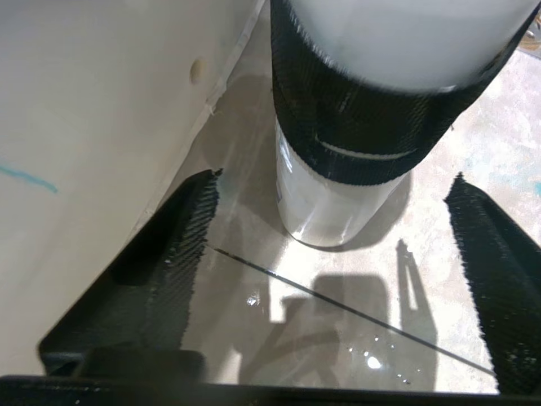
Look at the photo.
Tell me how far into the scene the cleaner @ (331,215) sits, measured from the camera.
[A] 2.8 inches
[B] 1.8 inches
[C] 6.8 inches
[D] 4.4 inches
C

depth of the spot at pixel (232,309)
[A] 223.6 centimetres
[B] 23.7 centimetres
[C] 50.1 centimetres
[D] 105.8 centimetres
B

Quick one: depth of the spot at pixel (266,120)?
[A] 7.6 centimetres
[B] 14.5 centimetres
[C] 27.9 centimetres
C

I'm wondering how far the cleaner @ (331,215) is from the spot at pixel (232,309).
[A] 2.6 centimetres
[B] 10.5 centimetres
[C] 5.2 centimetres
B

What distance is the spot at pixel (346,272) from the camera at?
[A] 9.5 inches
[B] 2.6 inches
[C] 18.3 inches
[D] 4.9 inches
A

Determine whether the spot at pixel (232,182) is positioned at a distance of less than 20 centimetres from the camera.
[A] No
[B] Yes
A

